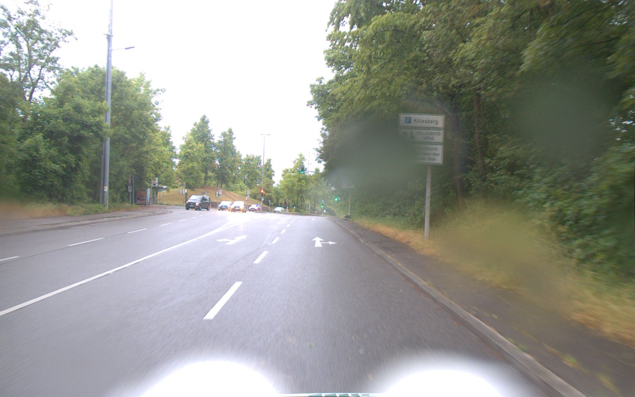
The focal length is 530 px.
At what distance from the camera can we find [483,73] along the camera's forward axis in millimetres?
12779

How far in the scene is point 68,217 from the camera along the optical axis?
102 feet

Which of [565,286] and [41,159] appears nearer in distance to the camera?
[565,286]

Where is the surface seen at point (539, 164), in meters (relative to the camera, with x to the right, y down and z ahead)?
(5.04, -0.67, 12.42)

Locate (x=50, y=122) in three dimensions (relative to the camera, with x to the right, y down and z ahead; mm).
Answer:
(-16595, -4240, 32527)

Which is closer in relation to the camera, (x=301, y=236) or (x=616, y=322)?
(x=616, y=322)

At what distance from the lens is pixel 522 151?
1280cm

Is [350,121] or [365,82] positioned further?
[350,121]

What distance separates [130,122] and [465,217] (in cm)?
3221

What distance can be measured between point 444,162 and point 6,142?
21.5 metres

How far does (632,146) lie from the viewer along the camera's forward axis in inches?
319

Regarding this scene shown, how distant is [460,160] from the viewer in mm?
20006

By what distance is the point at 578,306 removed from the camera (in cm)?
656

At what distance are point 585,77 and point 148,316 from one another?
35.2ft

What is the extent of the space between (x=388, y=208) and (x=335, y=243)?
12.4m

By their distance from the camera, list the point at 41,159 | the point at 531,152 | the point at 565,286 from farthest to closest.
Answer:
the point at 41,159, the point at 531,152, the point at 565,286

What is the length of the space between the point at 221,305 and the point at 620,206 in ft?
20.4

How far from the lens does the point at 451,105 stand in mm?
19293

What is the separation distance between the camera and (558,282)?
773 centimetres

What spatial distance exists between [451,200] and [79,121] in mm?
24525

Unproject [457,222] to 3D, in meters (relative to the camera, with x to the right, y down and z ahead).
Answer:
(4.99, 0.97, 19.81)

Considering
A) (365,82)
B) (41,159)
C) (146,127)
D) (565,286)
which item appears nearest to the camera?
(565,286)

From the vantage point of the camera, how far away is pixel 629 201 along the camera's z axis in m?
8.28
